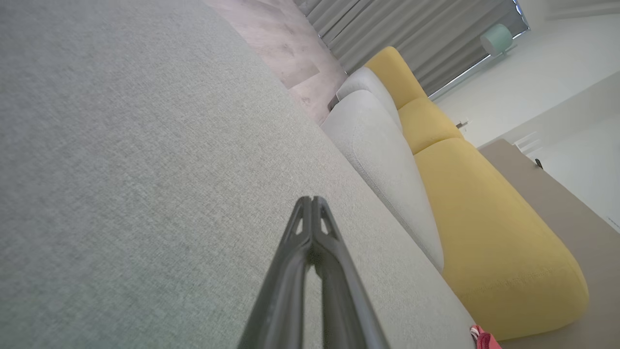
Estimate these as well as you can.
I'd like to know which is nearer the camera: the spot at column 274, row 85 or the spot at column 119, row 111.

The spot at column 119, row 111

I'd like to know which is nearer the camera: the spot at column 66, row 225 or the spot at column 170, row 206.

The spot at column 66, row 225

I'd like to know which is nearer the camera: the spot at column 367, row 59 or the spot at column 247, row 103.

The spot at column 247, row 103

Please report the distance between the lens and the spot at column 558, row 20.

2.335 m

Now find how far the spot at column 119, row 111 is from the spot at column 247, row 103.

0.133 m

